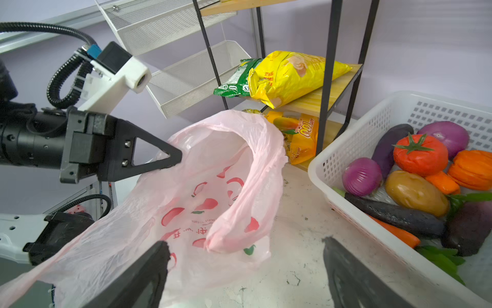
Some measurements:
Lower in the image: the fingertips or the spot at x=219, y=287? the spot at x=219, y=287
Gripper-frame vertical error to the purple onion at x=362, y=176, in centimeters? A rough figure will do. 11 centimeters down
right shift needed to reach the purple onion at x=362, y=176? yes
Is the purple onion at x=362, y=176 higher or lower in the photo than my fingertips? higher
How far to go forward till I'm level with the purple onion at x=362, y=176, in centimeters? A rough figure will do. approx. 21 centimeters
